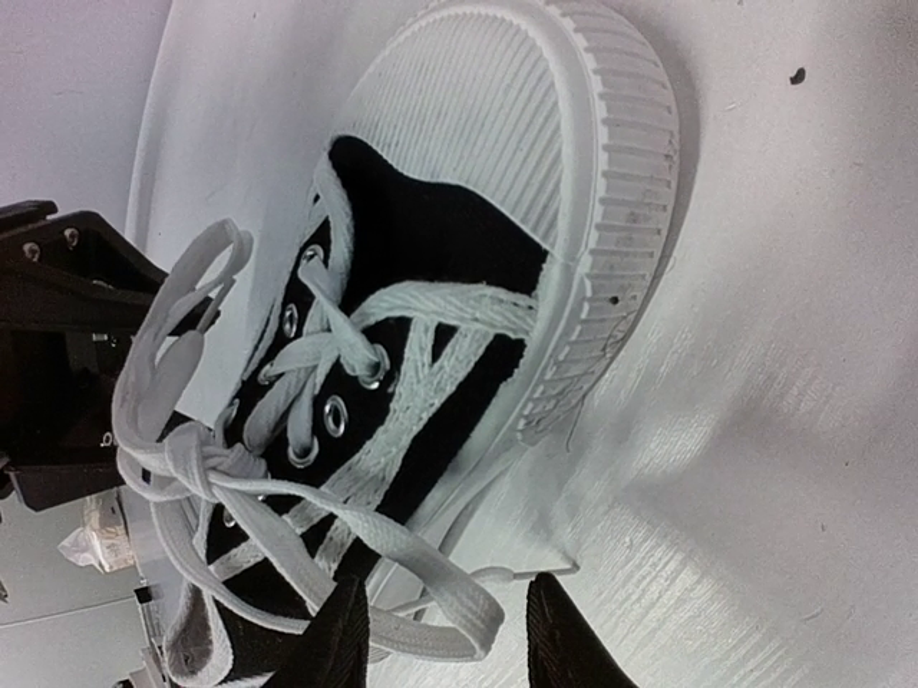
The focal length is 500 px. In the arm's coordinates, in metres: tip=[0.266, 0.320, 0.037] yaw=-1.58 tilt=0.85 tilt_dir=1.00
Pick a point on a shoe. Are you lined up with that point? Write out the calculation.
Shoe: pixel (474, 271)
Where the gripper would land if it went straight down: (562, 531)
Error right in the image ≈ 0.008 m (as if seen from straight overhead; perspective puts the point's pixel left of the landing spot)
Error up in the image ≈ 0.064 m
Image right, in the arm's axes = (cos(yaw), sin(yaw)) = (cos(-1.58), sin(-1.58)) = (-0.009, -1.000)
Image up, in the arm's axes = (-sin(yaw), cos(yaw)) = (1.000, -0.009)
Move = error right × image right + error up × image up = 0.008 × (-0.009, -1.000) + 0.064 × (1.000, -0.009) = (0.064, -0.009) m
Target = tip + move = (0.266, 0.320) + (0.064, -0.009) = (0.330, 0.311) m
Distance to move = √(0.064² + (-0.009)²) = 0.065 m
Lined up (within 0.02 m)? 0.065 ≥ 0.02, so no
